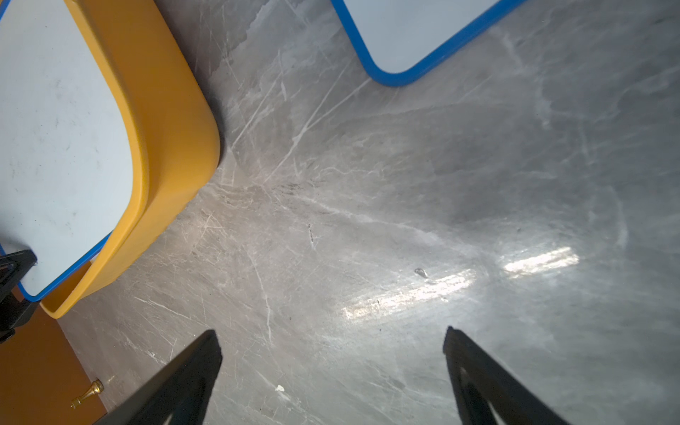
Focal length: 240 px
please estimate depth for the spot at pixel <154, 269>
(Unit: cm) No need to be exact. ~30 centimeters
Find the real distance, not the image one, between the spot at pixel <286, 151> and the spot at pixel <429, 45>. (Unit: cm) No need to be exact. ~11 centimeters
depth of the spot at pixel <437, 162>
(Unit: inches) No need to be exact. ~5 inches
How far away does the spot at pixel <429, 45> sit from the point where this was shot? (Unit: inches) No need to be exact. ~5 inches
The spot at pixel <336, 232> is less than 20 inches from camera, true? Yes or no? Yes
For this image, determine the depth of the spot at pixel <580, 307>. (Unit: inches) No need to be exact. ~5 inches
